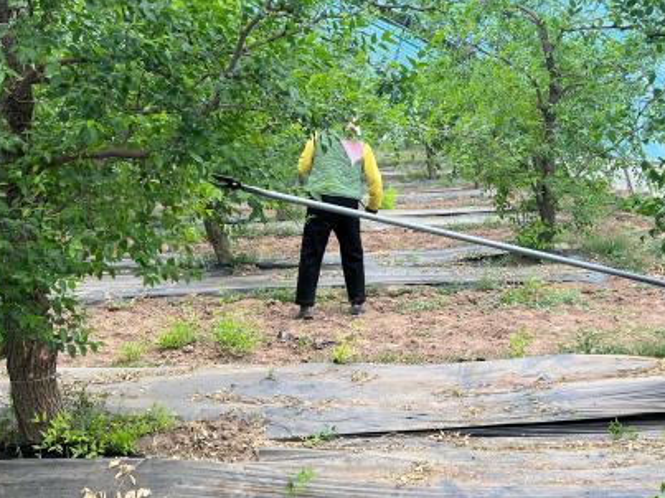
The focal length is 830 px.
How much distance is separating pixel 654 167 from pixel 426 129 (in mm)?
5636

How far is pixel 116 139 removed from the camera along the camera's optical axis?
3.20 meters

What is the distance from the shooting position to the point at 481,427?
3.98m

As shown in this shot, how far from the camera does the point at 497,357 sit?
5.06m

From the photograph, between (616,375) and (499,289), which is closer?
(616,375)

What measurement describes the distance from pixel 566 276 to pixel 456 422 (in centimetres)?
366

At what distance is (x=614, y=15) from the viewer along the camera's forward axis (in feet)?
13.5

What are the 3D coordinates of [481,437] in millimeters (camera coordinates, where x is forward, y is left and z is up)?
(3933, -705, -891)

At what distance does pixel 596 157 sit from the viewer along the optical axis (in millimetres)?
8134

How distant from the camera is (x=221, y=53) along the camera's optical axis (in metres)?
3.03

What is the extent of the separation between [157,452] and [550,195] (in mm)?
5805

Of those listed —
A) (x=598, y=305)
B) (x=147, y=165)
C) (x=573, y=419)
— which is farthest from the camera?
(x=598, y=305)

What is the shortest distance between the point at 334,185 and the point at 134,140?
2.94m

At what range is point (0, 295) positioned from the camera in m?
3.26

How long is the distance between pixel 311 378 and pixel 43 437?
1.41m

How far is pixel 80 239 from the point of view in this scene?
3073mm

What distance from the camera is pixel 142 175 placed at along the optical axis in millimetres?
3312

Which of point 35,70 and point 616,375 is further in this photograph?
point 616,375

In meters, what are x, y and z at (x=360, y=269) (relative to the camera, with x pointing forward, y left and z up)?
(6.39, -0.22, -0.15)

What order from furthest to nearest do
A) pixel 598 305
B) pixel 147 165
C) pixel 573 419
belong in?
1. pixel 598 305
2. pixel 573 419
3. pixel 147 165

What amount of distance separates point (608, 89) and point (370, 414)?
523 cm

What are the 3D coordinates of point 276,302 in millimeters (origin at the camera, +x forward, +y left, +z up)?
(6866, 443, -428)

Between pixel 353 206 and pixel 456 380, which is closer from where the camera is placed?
pixel 456 380
